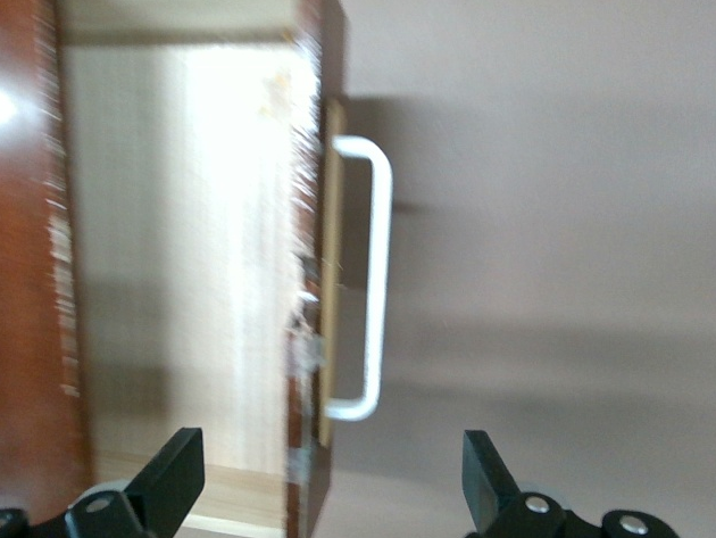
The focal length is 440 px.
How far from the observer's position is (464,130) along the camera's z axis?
372mm

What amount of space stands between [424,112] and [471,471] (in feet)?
1.028

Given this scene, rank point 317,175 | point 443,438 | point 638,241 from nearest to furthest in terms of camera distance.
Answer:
point 317,175 < point 638,241 < point 443,438

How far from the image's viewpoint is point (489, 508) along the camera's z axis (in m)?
0.114

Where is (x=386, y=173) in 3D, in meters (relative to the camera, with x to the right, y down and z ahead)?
(0.016, -0.053, 0.246)

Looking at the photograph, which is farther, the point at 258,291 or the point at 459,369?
the point at 459,369

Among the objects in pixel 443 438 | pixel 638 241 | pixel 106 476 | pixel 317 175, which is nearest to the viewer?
pixel 317 175

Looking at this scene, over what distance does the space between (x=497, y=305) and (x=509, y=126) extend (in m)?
0.151

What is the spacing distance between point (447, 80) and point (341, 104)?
151 millimetres

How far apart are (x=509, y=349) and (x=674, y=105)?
232mm

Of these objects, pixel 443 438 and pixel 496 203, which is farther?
pixel 443 438

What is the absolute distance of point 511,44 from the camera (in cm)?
35.6

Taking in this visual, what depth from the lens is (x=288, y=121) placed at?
10.57 inches

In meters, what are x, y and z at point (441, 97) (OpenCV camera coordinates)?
(0.071, -0.145, 0.373)

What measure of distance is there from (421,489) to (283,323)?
0.252 m

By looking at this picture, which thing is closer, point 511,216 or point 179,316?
point 179,316

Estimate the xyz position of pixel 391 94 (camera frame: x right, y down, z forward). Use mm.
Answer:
(29, -150, 381)

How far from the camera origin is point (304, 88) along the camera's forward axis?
0.210 m

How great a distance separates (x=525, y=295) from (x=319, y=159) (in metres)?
0.240

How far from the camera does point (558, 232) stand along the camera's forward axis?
367 millimetres

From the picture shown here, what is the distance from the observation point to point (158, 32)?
25.8 cm

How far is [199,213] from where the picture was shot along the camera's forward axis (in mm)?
283

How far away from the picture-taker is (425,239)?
1.285 feet
